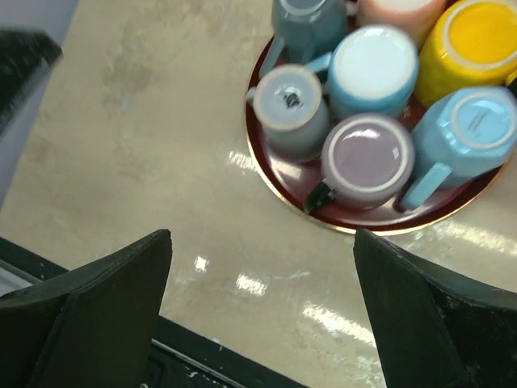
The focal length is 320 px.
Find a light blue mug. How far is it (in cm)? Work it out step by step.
Pixel: (372, 68)
Edge pixels: (348, 34), (397, 116)
Size in pixels = √((397 - 348)² + (116 - 34)²) = 96 px
Actual size ≈ 9.5 cm
Distance from the camera = focal length × actual size / size in pixels = 320 × 9.5 / 96 = 31.7 cm
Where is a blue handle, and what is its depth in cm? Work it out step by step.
Pixel: (426, 185)
Edge pixels: (417, 179), (432, 193)
Size in pixels = √((432 - 417)² + (193 - 179)²) = 21 px
Actual size ≈ 1.9 cm
Distance from the camera = focal length × actual size / size in pixels = 320 × 1.9 / 21 = 29.0 cm
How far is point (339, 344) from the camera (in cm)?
36.3
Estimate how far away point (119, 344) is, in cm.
9.6
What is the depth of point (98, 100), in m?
0.48
